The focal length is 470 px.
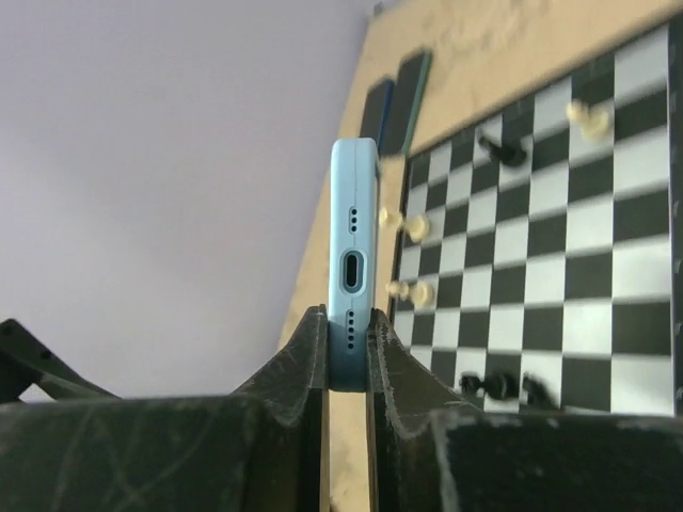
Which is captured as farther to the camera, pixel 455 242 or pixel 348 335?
pixel 455 242

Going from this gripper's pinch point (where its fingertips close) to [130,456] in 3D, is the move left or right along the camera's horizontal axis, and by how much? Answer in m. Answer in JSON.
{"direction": "left", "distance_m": 0.017}

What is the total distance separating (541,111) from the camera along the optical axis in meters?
0.380

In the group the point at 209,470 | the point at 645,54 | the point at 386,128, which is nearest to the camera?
the point at 209,470

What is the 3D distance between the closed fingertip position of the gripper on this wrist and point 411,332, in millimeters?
334

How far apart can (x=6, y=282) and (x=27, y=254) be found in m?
0.056

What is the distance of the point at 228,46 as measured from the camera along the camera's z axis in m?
0.801

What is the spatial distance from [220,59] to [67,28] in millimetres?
227

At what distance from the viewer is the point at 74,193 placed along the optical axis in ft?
2.513

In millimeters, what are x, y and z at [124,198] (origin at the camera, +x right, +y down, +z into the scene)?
(-368, -97, 793)

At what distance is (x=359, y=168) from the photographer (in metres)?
0.125

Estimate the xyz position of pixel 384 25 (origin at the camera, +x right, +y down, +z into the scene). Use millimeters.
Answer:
(72, -383, 767)

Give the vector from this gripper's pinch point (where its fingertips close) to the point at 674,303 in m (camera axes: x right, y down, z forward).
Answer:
(0.187, -0.001, 0.107)

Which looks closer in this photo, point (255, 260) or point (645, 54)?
point (645, 54)

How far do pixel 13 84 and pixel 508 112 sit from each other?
28.33 inches

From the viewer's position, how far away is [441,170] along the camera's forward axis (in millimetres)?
489

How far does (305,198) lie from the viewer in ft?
2.950

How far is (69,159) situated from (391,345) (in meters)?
0.805

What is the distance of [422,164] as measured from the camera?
20.74 inches

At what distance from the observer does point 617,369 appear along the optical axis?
0.904 feet

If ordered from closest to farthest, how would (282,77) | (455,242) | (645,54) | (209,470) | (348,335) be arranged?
(209,470) < (348,335) < (645,54) < (455,242) < (282,77)

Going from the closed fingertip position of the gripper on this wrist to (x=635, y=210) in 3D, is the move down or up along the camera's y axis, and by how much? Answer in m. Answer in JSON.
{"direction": "up", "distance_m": 0.057}

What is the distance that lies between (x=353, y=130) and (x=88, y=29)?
0.441 meters

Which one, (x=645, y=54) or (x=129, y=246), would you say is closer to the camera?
(x=645, y=54)

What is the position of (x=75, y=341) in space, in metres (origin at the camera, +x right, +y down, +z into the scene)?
(-0.463, 0.149, 0.811)

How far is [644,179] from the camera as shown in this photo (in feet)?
0.946

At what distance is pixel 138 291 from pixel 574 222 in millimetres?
735
